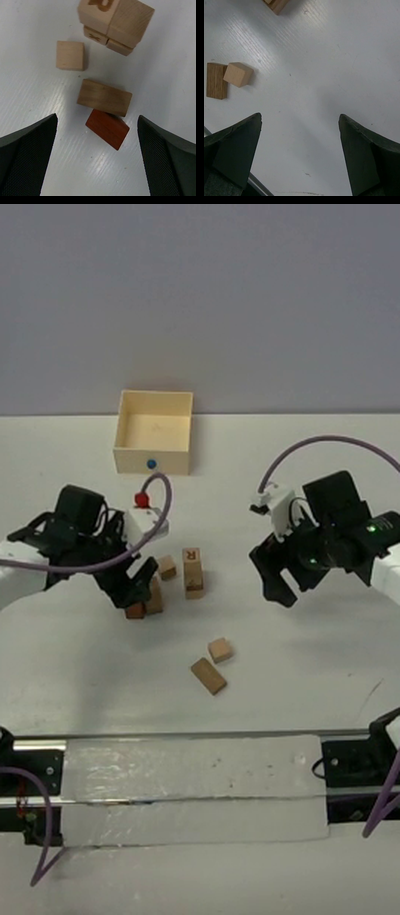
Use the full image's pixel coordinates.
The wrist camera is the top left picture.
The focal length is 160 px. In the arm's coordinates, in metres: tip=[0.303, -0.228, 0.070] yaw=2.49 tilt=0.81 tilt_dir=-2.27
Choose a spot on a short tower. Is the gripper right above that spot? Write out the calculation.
Short tower: at (115, 20)
Going straight down, the gripper lands at: (96, 110)
Offset right in the picture ≈ 0.015 m
Offset up in the picture ≈ 0.084 m
Picture right, in the arm's axes = (cos(yaw), sin(yaw)) = (cos(2.49), sin(2.49)) = (-0.795, 0.606)
Picture up, in the arm's axes = (-sin(yaw), cos(yaw)) = (-0.606, -0.795)
Move = offset right · picture right + offset up · picture up = 0.015 · (-0.795, 0.606) + 0.084 · (-0.606, -0.795) = (-0.063, -0.058) m
Goal = tip + move = (0.303, -0.228) + (-0.063, -0.058) = (0.240, -0.286) m
Distance to move = √((-0.063)² + (-0.058)²) = 0.086 m
Lined up (within 0.02 m)? 0.086 ≥ 0.02, so no
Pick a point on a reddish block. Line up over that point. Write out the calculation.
Reddish block: at (107, 128)
Going straight down, the gripper lands at: (96, 110)
Offset right in the picture ≈ 0.013 m
Offset up in the picture ≈ -0.022 m
Picture right, in the arm's axes = (cos(yaw), sin(yaw)) = (cos(2.49), sin(2.49)) = (-0.795, 0.606)
Picture up, in the arm's axes = (-sin(yaw), cos(yaw)) = (-0.606, -0.795)
Move = offset right · picture right + offset up · picture up = 0.013 · (-0.795, 0.606) + (-0.022) · (-0.606, -0.795) = (0.003, 0.025) m
Goal = tip + move = (0.303, -0.228) + (0.003, 0.025) = (0.306, -0.203) m
Distance to move = √(0.003² + 0.025²) = 0.025 m
Lined up already (within 0.02 m)? 0.025 ≥ 0.02, so no
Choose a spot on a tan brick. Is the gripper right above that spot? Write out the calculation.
Tan brick: at (103, 98)
Going straight down, the gripper lands at: (96, 110)
Offset right in the picture ≈ 0.008 m
Offset up in the picture ≈ 0.015 m
Picture right, in the arm's axes = (cos(yaw), sin(yaw)) = (cos(2.49), sin(2.49)) = (-0.795, 0.606)
Picture up, in the arm's axes = (-sin(yaw), cos(yaw)) = (-0.606, -0.795)
Move = offset right · picture right + offset up · picture up = 0.008 · (-0.795, 0.606) + 0.015 · (-0.606, -0.795) = (-0.015, -0.007) m
Goal = tip + move = (0.303, -0.228) + (-0.015, -0.007) = (0.288, -0.235) m
Distance to move = √((-0.015)² + (-0.007)²) = 0.017 m
Lined up (within 0.02 m)? 0.017 < 0.02, so yes
